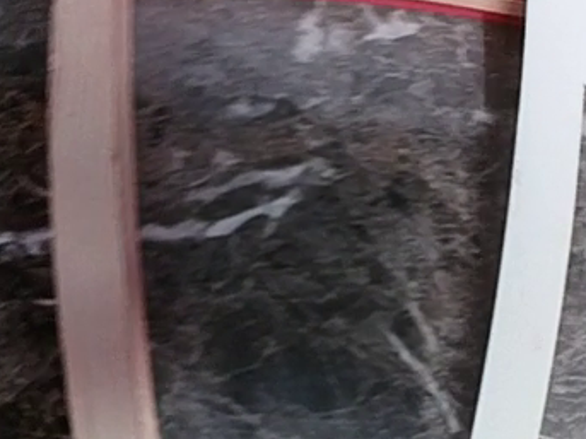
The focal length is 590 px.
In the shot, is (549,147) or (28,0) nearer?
(28,0)

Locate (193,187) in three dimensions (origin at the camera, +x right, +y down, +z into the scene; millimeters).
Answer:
(-26, -8, 151)

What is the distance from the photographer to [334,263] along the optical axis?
0.16 metres

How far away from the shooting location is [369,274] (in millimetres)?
165

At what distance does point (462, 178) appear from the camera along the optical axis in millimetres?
178

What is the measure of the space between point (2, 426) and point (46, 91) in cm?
8.6

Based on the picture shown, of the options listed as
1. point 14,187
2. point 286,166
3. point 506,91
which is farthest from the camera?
point 506,91

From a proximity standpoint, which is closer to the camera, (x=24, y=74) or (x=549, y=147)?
(x=24, y=74)

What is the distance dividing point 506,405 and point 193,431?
0.10 meters

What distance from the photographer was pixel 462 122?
181mm

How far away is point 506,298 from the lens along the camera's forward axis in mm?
180

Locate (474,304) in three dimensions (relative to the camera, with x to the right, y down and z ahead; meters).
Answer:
(0.057, 0.026, 0.176)

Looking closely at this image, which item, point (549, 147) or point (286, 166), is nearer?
point (286, 166)

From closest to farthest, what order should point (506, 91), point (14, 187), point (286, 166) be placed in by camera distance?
1. point (14, 187)
2. point (286, 166)
3. point (506, 91)

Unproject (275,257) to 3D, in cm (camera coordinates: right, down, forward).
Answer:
(-0.5, 1.0, 15.6)

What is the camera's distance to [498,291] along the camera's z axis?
179 mm

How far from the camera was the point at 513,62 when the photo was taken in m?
0.19

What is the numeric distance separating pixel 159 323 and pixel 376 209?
0.226 feet

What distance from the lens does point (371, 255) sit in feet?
0.54

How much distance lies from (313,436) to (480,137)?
10.6 cm

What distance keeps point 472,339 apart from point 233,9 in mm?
122

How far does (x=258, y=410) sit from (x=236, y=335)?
0.070 feet

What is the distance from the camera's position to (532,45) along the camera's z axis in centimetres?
19.1
